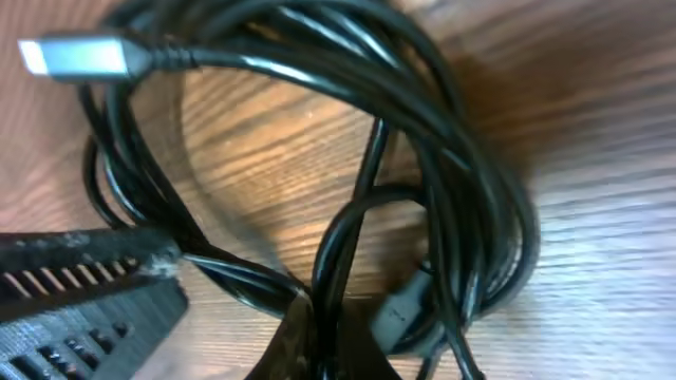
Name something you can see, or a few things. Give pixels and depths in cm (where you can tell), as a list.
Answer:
- grey plug (407,310): 11.1 cm
- cables (464,181)

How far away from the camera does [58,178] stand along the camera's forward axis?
0.215 metres

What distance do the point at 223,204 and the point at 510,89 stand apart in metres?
0.120

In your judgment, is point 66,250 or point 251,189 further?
point 251,189

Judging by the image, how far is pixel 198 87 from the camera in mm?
132

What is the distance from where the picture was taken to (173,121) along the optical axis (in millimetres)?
147

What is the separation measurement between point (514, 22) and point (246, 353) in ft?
0.664

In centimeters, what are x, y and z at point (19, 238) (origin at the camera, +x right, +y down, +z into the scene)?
(-9.9, 1.6, 10.6)

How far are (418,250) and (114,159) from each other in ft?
0.392

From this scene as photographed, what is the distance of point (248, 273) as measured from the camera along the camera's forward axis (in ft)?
0.467

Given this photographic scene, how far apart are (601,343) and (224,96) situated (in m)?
0.149

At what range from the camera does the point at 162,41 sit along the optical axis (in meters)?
0.079

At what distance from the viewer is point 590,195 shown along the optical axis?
8.8cm

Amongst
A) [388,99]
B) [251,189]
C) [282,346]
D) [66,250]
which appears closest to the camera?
[282,346]

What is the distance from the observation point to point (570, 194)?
9.0cm

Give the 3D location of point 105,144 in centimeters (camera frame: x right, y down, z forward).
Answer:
(-8.8, -1.7, 13.1)

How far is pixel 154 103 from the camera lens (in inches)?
5.79

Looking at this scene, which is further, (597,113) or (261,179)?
(261,179)
